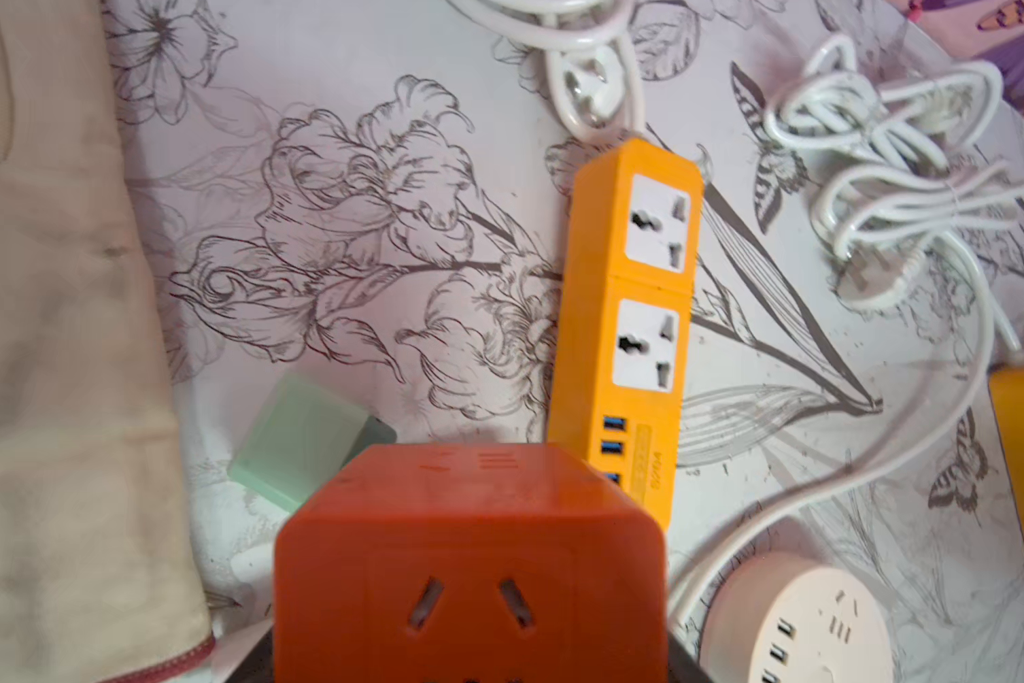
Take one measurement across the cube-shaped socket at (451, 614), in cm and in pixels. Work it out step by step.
Physical size: about 5.7 cm
Opposite edges: (275, 614), (664, 614)
Size in the image = 664 - 275 = 389 px
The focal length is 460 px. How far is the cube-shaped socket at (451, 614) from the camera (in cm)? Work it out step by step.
Distance from the camera = focal length * physical size / size in the image = 460 * 5.7 / 389 = 6.7 cm
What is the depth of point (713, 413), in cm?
25.5
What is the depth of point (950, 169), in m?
0.299
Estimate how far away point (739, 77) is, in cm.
27.5
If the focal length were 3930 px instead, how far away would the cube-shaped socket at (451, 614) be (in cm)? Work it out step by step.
Distance from the camera = focal length * physical size / size in the image = 3930 * 5.7 / 389 = 57.6 cm
